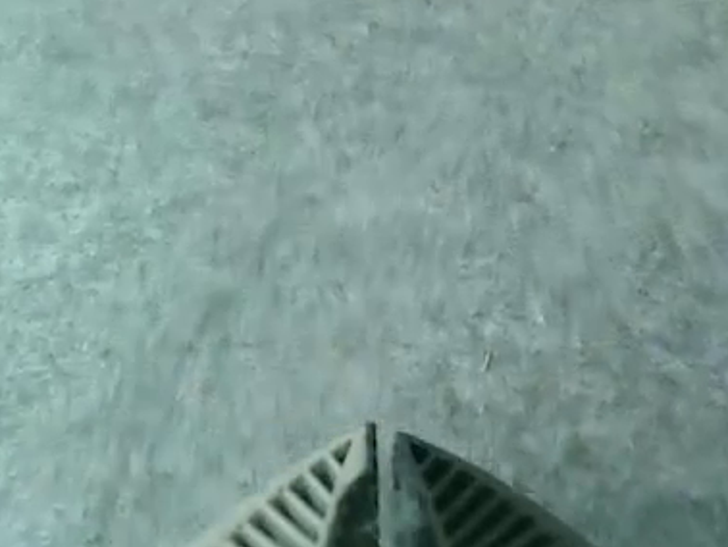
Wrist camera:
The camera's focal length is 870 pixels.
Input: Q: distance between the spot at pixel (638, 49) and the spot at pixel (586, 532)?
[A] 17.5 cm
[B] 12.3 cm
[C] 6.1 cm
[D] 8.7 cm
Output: A
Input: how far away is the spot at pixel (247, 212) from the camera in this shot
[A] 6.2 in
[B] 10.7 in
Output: B
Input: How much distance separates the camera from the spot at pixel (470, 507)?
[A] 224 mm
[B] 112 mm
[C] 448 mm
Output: B
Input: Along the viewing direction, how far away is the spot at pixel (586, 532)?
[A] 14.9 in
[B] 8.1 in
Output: B
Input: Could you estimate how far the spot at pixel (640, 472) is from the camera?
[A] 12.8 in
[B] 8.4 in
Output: B
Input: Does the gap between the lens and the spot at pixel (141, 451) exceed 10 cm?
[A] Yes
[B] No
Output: A
